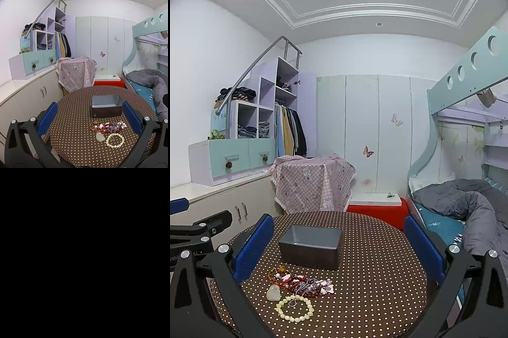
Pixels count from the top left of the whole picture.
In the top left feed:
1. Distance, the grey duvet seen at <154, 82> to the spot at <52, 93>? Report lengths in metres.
roughly 1.554 meters
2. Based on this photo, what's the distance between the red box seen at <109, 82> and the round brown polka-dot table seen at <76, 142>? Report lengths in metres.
roughly 1.487 meters
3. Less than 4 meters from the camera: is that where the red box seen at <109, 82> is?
yes
